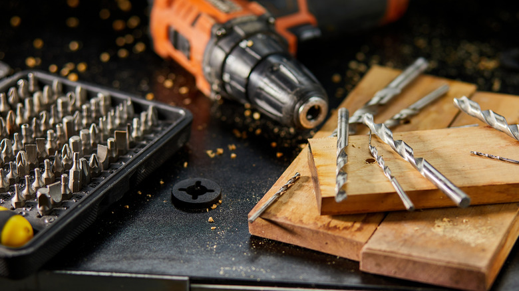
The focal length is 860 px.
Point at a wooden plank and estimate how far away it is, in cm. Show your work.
Location: (303, 198)
Endpoints: (287, 242), (420, 76)
Size in pixels = sqrt((420 - 287)**2 + (242 - 76)**2) = 213 px
Actual size ~ 13.0 cm
Distance from the camera = focal length * actual size / size in pixels = 860 * 13.0 / 213 = 52.5 cm
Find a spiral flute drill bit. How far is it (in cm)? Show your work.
Location: (417, 163)
Endpoints: (364, 116), (468, 205)
Size in pixels = sqrt((468 - 364)**2 + (205 - 116)**2) = 137 px
Actual size ~ 8.3 cm
Distance from the camera = focal length * actual size / size in pixels = 860 * 8.3 / 137 = 52.1 cm
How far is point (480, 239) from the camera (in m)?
0.506
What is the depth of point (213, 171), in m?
0.611
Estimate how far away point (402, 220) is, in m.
0.523
